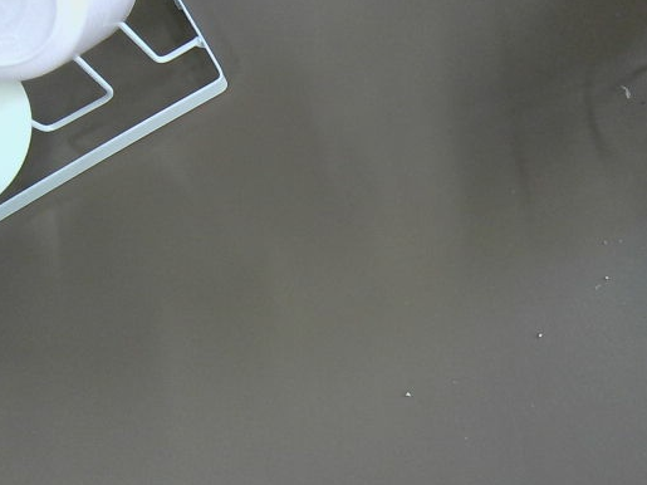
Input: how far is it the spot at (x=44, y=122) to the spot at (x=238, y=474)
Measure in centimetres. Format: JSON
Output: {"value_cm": 22.3}
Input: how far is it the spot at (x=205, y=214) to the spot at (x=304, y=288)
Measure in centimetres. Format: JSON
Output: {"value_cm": 6.9}
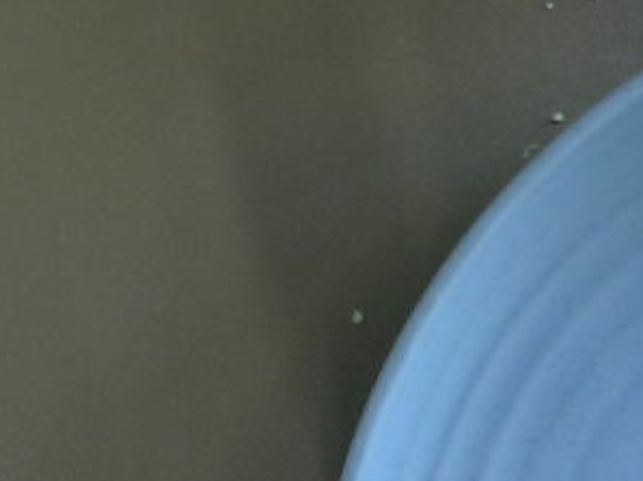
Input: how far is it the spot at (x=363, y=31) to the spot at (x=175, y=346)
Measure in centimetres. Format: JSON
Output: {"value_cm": 6.3}
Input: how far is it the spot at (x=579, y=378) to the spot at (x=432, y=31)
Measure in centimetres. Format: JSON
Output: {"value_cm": 6.5}
